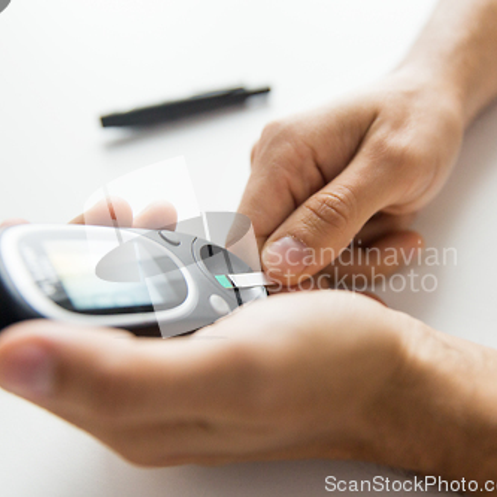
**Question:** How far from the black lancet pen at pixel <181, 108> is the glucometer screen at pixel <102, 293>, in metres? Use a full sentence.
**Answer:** The 3D distance between the glucometer screen at pixel <102, 293> and the black lancet pen at pixel <181, 108> comes to 0.193 m.

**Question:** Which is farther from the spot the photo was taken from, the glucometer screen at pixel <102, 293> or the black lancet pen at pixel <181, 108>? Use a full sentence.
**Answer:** When the glucometer screen at pixel <102, 293> and the black lancet pen at pixel <181, 108> are compared by camera distance, the farther is the black lancet pen.

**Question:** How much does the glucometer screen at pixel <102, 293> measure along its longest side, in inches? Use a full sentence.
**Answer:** The actual length of the glucometer screen at pixel <102, 293> is close to 1.9 in.

